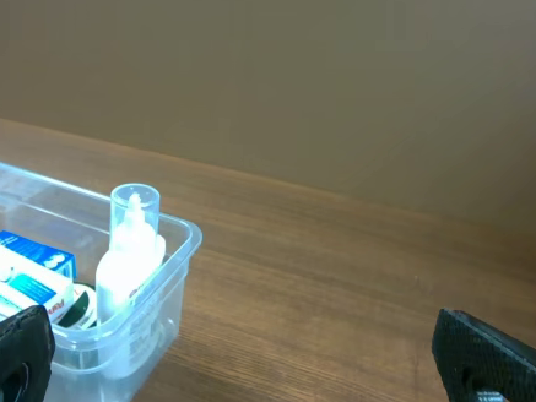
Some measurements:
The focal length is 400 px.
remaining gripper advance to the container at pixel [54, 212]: 9 inches.
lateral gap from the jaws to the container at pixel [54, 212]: Left by 7 inches.
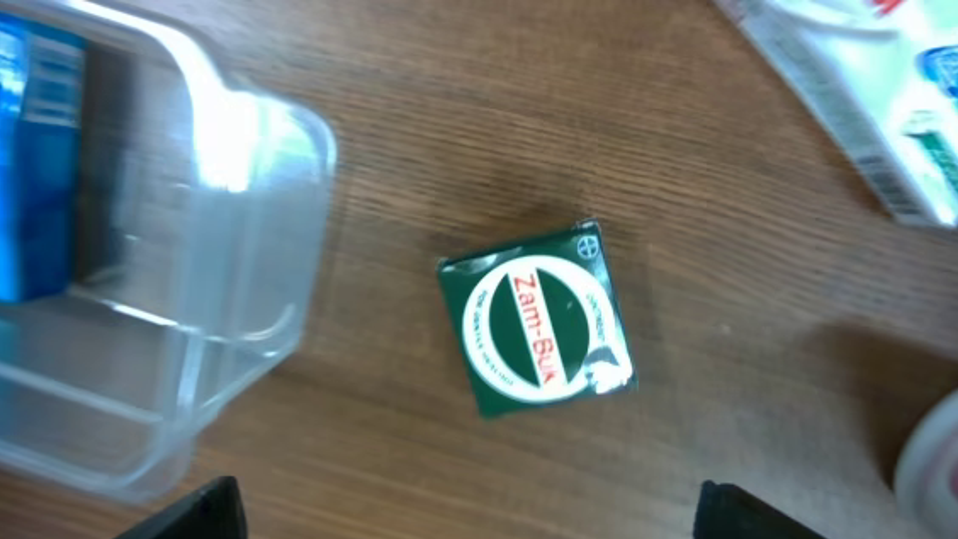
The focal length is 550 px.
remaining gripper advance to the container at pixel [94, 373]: 6 inches.
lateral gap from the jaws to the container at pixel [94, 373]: Left by 7 inches.
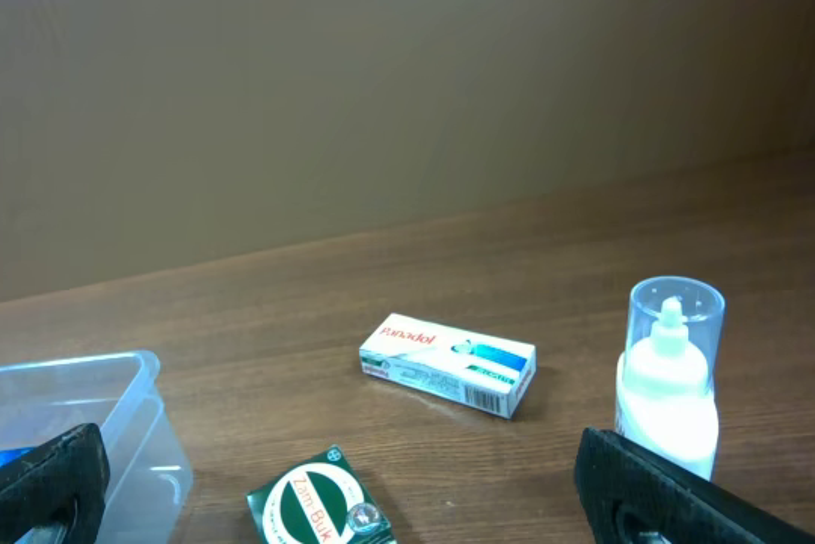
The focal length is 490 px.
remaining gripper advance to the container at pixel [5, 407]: 7 inches.
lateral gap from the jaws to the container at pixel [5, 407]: Left by 9 inches.
